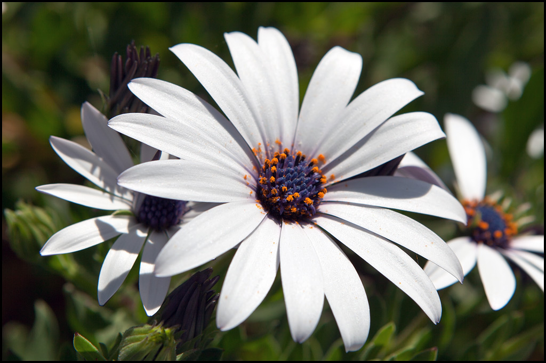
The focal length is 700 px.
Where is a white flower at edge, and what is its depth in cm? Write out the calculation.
Pixel: (259, 172)
Opposite edges: (136, 80), (439, 303)
Apparent size = √((439 - 136)² + (303 - 80)²) = 376 px
Real size ≈ 7.2 cm
Depth = focal length · real size / apparent size = 700 · 7.2 / 376 = 13.4 cm
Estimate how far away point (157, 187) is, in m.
0.117
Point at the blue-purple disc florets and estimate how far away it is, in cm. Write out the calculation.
Pixel: (291, 186)
Opposite edges: (275, 153), (306, 217)
Apparent size = √((306 - 275)² + (217 - 153)²) = 71 px
Real size ≈ 1.5 cm
Depth = focal length · real size / apparent size = 700 · 1.5 / 71 = 14.8 cm
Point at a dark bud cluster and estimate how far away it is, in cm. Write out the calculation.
Pixel: (191, 305)
Opposite edges: (177, 340), (211, 268)
Apparent size = √((211 - 177)² + (340 - 268)²) = 80 px
Real size ≈ 1.4 cm
Depth = focal length · real size / apparent size = 700 · 1.4 / 80 = 12.2 cm
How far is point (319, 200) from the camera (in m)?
0.142
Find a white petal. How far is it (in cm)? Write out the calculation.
Pixel: (399, 196)
Opposite edges: (328, 188), (461, 205)
Apparent size = √((461 - 328)² + (205 - 188)²) = 134 px
Real size ≈ 2.7 cm
Depth = focal length · real size / apparent size = 700 · 2.7 / 134 = 14.1 cm
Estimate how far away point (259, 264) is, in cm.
11.9
